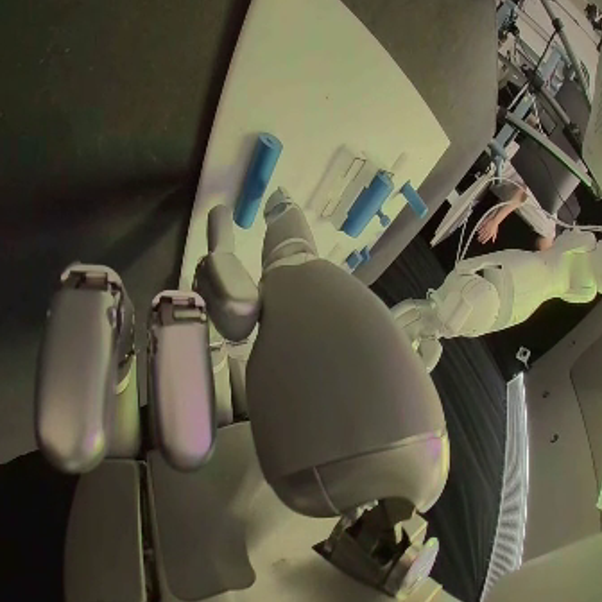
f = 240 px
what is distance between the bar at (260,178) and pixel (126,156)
I get 71 mm.
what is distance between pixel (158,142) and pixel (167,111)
I get 13 mm.
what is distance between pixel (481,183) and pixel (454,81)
I get 1520 mm.
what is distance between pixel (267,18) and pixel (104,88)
I get 72 mm.
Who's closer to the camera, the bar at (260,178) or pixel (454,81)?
It's the bar at (260,178).
